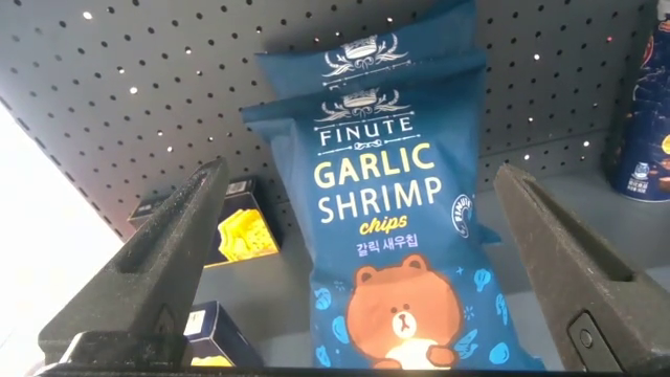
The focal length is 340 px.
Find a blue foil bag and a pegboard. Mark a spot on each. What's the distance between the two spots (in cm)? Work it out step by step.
Blue foil bag: at (306, 72), depth: about 30.2 cm
Pegboard: at (131, 78), depth: about 35.2 cm
Gap in the image plane: about 18.5 cm
Depth gap = 35.2 - 30.2 = 5.0 cm
Total distance = sqrt(gap in the image plane^2 + depth gap^2) = sqrt(18.5^2 + 5.0^2) = 19.2 cm
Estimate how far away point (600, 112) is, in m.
0.40
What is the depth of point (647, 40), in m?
0.35
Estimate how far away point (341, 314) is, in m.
0.26
